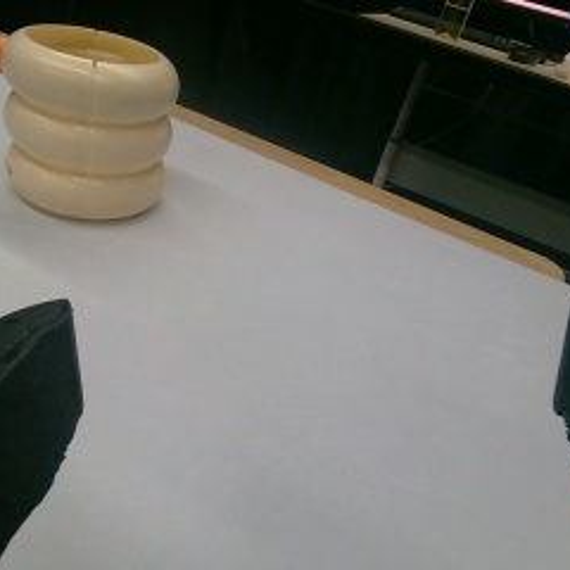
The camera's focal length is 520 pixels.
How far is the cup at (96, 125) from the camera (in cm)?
30.3
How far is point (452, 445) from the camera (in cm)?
24.7
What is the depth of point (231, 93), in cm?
193.6
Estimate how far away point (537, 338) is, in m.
0.35
